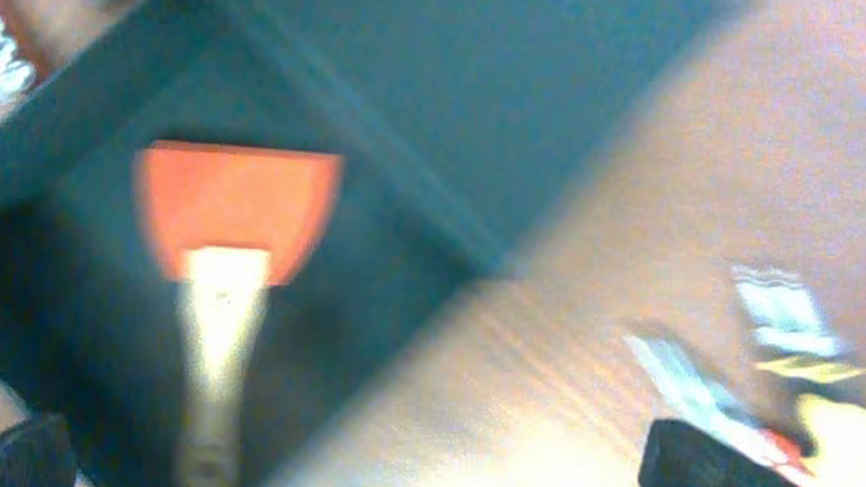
the pale handle separation from fingertips (centimeters) ... 22
